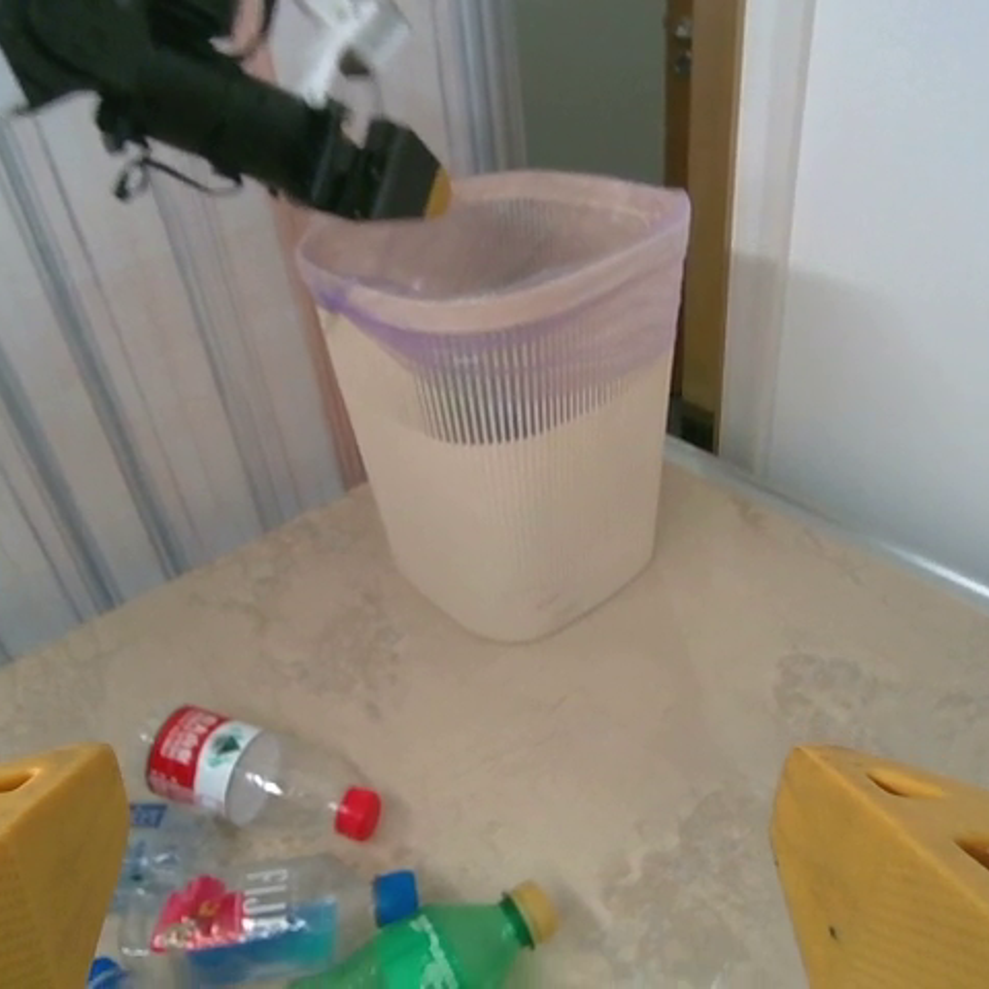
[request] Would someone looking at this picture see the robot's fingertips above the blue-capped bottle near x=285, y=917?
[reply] yes
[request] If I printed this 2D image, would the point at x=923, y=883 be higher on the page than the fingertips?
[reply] no
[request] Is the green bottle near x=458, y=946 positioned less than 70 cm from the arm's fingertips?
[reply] yes
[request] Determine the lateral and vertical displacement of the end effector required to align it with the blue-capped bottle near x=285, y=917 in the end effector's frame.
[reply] left: 3.5 in, then down: 13.2 in
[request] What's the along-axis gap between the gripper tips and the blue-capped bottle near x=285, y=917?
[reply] 8.6 in
